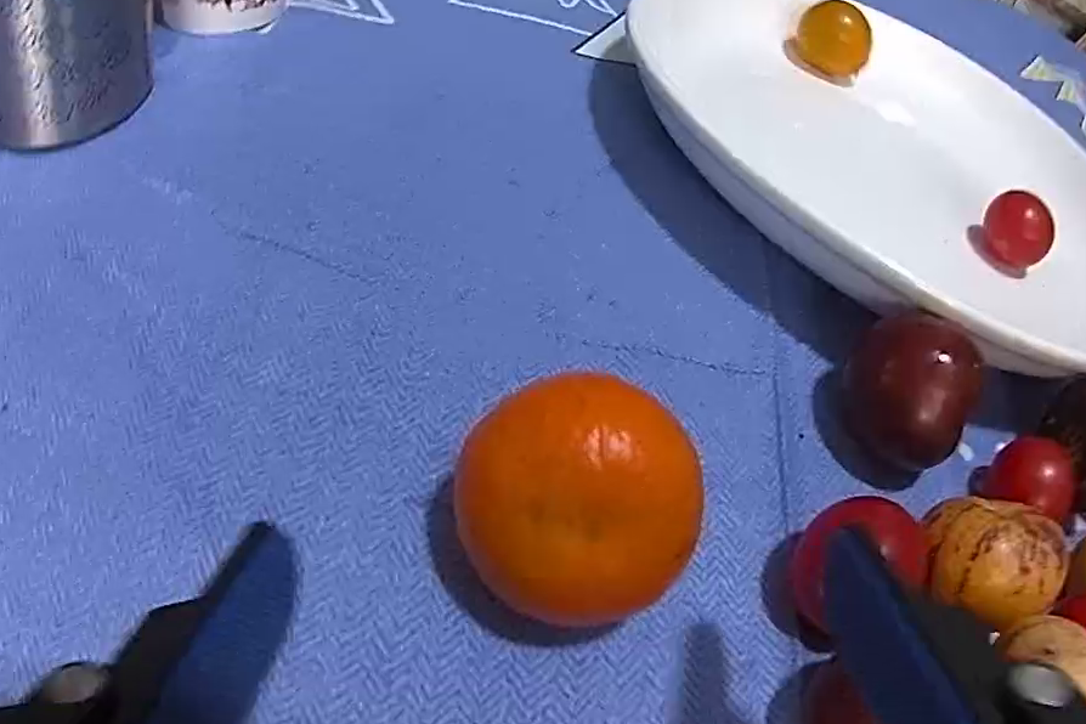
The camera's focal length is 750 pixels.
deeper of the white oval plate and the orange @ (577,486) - The white oval plate.
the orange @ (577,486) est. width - 4.2 cm.
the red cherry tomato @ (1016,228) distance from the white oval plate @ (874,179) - 6.2 cm.
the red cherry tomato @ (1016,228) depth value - 24.3 cm.
